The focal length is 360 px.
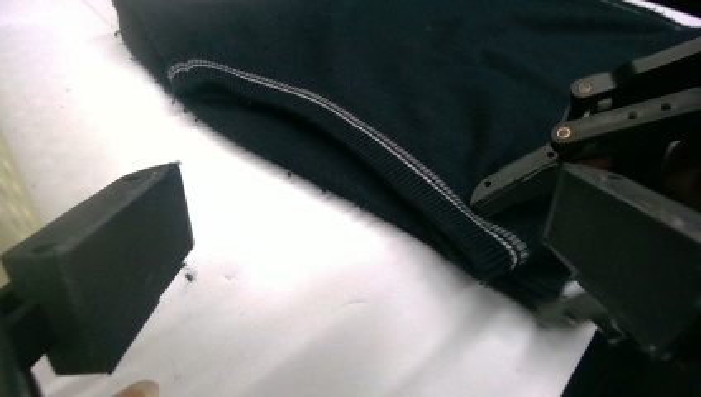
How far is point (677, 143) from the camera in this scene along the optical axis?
125mm

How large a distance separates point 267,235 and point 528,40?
26.5 cm

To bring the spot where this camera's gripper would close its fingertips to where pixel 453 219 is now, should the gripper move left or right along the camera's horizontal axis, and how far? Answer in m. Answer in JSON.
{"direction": "right", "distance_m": 0.040}

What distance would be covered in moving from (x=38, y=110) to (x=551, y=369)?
0.897 ft

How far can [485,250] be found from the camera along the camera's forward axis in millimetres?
145

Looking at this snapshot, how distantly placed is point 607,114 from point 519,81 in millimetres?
124

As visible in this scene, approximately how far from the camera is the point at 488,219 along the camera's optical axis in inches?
6.10

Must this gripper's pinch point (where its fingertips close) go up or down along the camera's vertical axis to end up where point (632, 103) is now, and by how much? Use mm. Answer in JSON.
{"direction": "up", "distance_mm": 33}

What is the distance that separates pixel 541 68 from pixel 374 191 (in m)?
0.175

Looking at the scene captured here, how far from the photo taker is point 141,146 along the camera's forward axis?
182 mm

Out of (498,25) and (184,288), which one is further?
(498,25)

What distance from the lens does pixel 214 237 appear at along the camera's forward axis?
0.498 ft

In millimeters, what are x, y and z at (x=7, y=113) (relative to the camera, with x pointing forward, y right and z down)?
(186, -179, -45)

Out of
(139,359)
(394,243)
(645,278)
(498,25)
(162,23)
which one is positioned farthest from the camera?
(498,25)

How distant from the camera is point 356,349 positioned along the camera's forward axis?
0.129m

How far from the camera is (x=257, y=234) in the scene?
0.156 meters

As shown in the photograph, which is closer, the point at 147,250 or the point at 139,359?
the point at 147,250

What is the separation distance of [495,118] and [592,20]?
0.647 feet

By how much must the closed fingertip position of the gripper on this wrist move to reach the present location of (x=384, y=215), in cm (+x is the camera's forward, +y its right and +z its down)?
(6.1, 1.1, 1.3)

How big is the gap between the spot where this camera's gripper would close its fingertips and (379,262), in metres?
0.057

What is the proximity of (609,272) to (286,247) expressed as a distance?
115 mm

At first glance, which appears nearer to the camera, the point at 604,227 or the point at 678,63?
the point at 604,227

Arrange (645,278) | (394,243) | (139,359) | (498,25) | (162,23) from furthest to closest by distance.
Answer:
(498,25)
(162,23)
(394,243)
(139,359)
(645,278)

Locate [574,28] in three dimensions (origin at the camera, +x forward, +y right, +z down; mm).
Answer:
(307, 193, -147)

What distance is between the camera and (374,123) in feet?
0.633

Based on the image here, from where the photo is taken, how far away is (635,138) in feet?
0.409

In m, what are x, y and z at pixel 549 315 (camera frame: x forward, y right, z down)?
(0.143, 0.080, 0.047)
